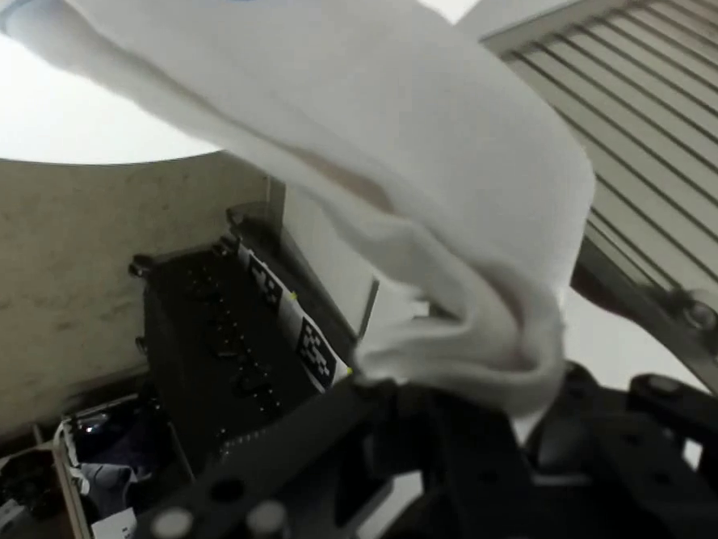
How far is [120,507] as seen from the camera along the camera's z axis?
2.061 metres

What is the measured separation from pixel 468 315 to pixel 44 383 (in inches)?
93.32

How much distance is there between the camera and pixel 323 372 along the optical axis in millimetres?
1639

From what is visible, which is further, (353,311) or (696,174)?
(353,311)

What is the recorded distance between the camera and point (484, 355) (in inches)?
4.90

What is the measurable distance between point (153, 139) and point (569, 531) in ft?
1.910

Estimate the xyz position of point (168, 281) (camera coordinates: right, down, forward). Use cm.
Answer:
(-56.9, 3.6, 177.3)

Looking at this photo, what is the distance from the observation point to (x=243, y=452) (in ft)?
0.320

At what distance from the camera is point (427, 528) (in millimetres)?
86

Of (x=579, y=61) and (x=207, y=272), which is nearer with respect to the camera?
(x=579, y=61)

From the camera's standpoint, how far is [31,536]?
2.092 m

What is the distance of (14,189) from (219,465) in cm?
174.9

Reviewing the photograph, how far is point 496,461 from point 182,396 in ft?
5.274

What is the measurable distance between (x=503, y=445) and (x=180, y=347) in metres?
1.601

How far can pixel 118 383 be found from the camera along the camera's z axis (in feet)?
7.724

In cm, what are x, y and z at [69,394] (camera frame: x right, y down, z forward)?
(-110.3, 47.7, 225.8)

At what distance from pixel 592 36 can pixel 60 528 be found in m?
2.416

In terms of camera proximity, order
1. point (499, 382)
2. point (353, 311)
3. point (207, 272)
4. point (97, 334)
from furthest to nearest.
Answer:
point (97, 334) > point (207, 272) > point (353, 311) > point (499, 382)

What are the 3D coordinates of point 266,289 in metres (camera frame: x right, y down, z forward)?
(-0.276, 0.060, 1.765)

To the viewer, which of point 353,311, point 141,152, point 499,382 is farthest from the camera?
point 353,311

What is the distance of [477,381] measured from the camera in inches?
4.74

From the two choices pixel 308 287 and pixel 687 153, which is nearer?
pixel 687 153

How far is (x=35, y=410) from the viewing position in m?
2.233
